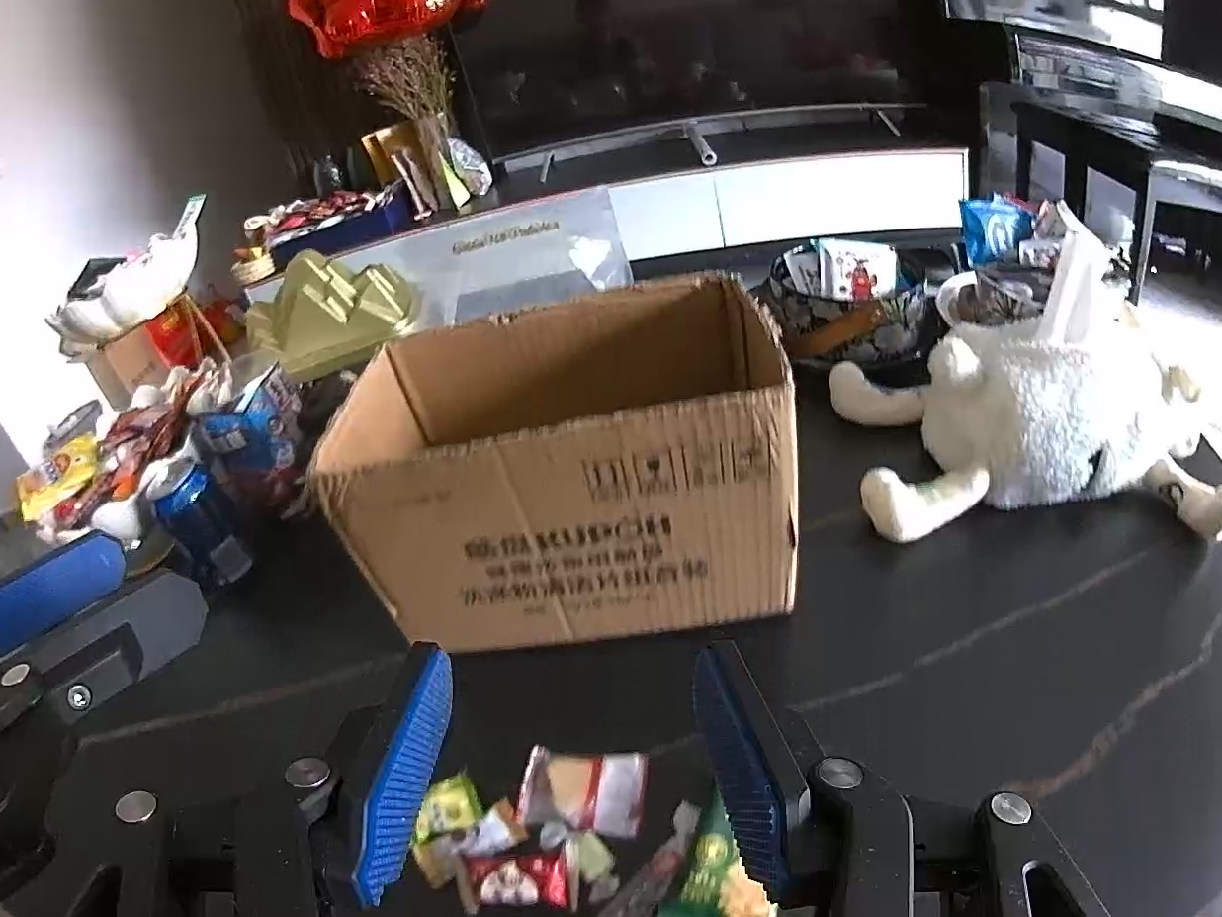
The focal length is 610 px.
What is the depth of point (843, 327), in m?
0.45
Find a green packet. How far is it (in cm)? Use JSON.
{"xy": [720, 901], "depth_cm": 21.4}
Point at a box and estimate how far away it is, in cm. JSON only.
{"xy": [576, 468], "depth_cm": 26.6}
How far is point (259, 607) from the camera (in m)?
0.45
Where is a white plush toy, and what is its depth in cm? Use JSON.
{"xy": [1021, 419], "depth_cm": 29.6}
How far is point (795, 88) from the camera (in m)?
1.29
